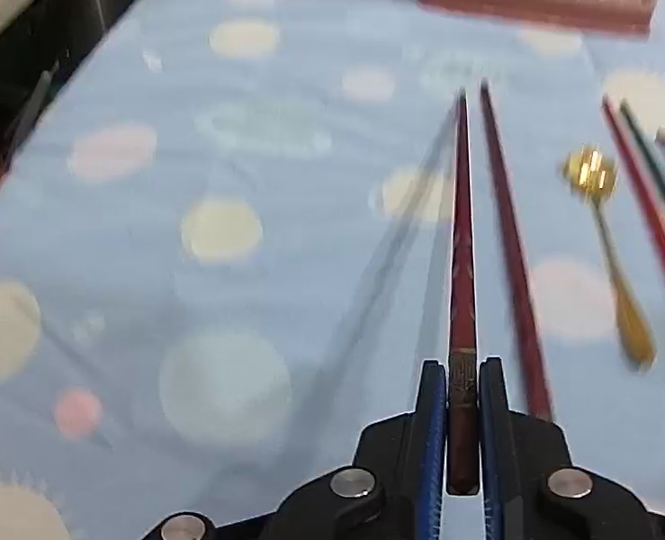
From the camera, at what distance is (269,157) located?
259mm

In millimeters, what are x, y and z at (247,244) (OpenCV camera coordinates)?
(-35, -10, 227)

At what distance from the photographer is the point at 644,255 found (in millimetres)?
224

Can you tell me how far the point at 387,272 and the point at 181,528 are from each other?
0.160m

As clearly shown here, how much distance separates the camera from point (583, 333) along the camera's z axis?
20.1 cm

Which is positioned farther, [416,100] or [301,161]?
[416,100]

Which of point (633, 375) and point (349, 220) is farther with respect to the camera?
point (349, 220)

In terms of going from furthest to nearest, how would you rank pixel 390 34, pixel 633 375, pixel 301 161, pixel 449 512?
pixel 390 34 > pixel 301 161 > pixel 633 375 > pixel 449 512

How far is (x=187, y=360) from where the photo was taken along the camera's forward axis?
0.644ft

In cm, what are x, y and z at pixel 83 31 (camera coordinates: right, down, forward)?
(-31.3, -27.0, 57.2)

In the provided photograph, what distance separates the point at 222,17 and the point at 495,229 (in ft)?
0.777

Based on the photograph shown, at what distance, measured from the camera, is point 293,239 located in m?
0.230

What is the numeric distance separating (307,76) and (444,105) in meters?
0.079

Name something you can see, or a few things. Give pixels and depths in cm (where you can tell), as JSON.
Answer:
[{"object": "gold spoon", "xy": [609, 242], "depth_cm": 22.8}, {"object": "dark red chopstick", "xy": [461, 233]}]

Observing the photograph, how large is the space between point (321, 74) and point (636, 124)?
0.187 metres

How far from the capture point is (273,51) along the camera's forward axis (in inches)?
12.39

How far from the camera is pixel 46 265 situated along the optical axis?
0.722 feet

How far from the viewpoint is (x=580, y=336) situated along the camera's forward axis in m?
0.200
